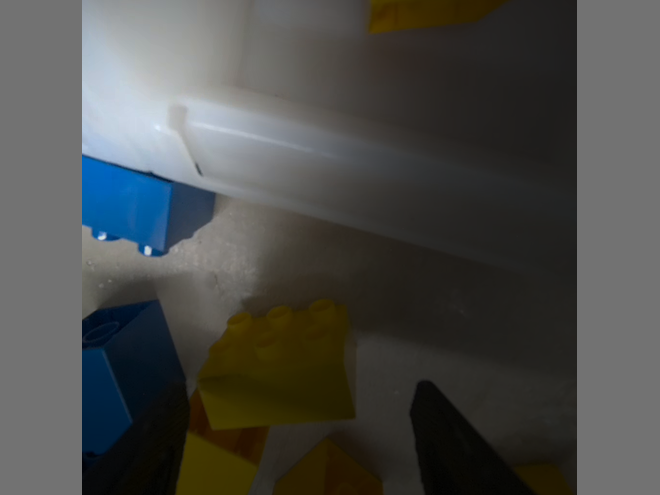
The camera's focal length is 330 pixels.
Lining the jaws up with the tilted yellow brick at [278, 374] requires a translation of 0.6 centimeters left and 0.2 centimeters up.
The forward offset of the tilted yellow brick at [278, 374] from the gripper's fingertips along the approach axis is 0.8 centimeters.
